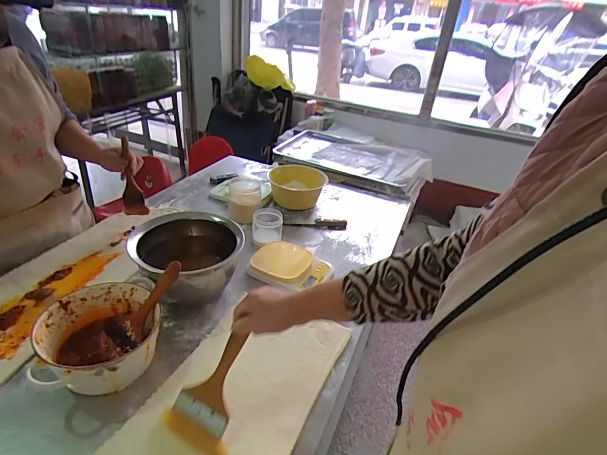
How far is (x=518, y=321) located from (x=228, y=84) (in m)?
2.786

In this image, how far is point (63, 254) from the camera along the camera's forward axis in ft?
2.861

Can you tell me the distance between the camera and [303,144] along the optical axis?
163.5 centimetres

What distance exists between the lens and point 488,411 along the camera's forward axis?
7.33 inches

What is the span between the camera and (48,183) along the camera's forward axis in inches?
35.29

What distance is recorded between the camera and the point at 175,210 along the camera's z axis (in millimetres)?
1114

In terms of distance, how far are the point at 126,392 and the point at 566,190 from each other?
0.679m

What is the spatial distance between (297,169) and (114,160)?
580mm

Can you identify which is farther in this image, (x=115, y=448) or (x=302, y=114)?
(x=302, y=114)

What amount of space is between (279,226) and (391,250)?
330 millimetres

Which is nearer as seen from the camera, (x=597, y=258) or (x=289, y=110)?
(x=597, y=258)

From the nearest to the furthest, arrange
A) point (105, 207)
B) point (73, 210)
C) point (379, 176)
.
point (73, 210) → point (379, 176) → point (105, 207)

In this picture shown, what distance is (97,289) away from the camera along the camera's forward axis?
0.685 meters

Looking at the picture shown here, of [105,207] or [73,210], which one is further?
[105,207]

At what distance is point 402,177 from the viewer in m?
1.446

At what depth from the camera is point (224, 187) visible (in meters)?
1.221

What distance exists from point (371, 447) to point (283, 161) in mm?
1136

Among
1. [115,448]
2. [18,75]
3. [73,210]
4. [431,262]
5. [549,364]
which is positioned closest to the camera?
[549,364]

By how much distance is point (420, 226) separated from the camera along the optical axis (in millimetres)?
2451

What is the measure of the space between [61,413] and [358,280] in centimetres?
51.5

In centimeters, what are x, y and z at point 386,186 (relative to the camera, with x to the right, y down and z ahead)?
(32.3, -16.0, 141.9)

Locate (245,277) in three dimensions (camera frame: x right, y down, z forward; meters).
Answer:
(-0.142, 0.122, 0.888)

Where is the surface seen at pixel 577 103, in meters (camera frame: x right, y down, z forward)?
(0.168, -0.076, 0.223)
